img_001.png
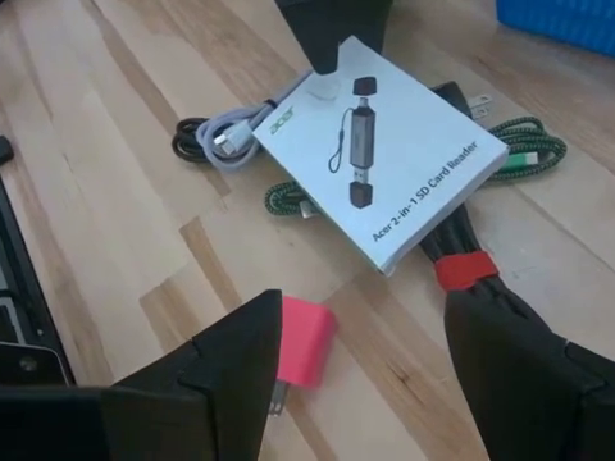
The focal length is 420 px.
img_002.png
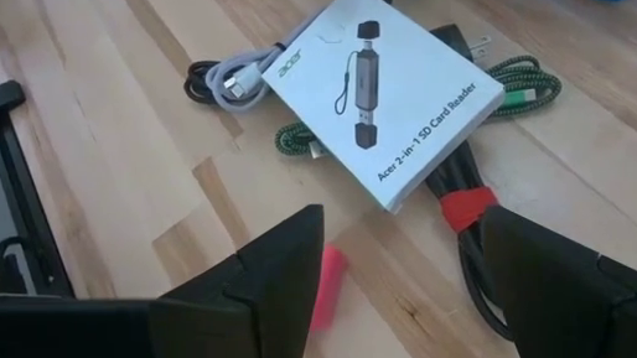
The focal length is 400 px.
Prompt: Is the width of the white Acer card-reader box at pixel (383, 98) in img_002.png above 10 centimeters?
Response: nope

